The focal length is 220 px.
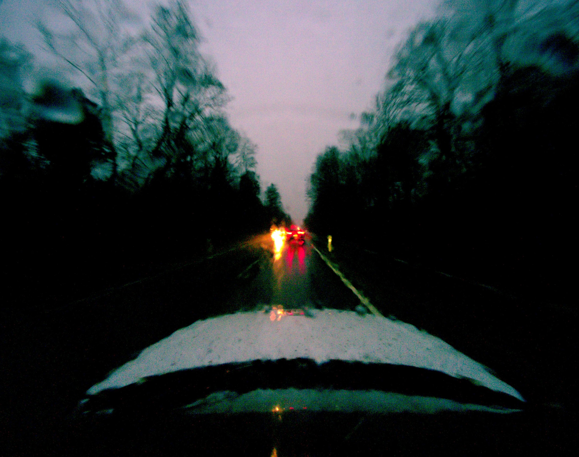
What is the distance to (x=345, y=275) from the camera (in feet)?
22.0

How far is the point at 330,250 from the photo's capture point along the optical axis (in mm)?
14995

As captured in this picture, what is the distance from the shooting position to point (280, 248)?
68.3ft

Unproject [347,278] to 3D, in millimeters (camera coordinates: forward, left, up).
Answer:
(6507, -1610, -1524)

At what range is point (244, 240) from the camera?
1629 inches

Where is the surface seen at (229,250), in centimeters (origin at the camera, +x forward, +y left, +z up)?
(1724, 513, -185)

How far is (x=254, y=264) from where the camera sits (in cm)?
960

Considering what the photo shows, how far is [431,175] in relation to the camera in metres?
15.1

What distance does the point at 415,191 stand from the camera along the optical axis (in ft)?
53.5

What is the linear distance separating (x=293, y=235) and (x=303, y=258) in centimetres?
237

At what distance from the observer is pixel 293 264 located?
68.4 feet

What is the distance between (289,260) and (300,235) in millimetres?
2532

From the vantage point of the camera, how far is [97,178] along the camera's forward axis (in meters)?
18.5

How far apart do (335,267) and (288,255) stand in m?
12.8

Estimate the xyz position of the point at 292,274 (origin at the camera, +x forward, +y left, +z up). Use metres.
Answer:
(7.24, 0.04, -1.55)
